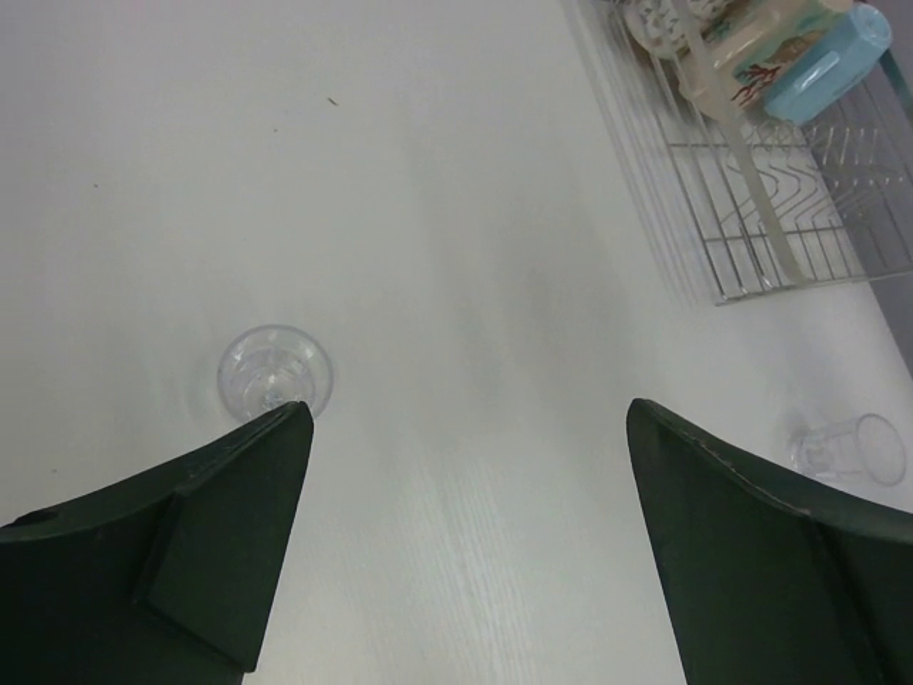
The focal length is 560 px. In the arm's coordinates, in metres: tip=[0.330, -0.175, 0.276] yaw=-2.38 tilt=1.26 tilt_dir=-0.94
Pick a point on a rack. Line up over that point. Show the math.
Rack: pixel (765, 206)
Going straight down, the gripper lands at: (330, 500)
Error right in the image ≈ 0.328 m
Error up in the image ≈ 0.244 m
Image right, in the arm's axes = (cos(yaw), sin(yaw)) = (cos(-2.38), sin(-2.38)) = (-0.724, -0.690)
Image up, in the arm's axes = (-sin(yaw), cos(yaw)) = (0.690, -0.724)
Move = error right × image right + error up × image up = 0.328 × (-0.724, -0.690) + 0.244 × (0.690, -0.724) = (-0.069, -0.403) m
Target = tip + move = (0.330, -0.175) + (-0.069, -0.403) = (0.261, -0.578) m
Distance to move = √((-0.069)² + (-0.403)²) = 0.409 m
Already lined up (within 0.02 m)? 0.409 ≥ 0.02, so no
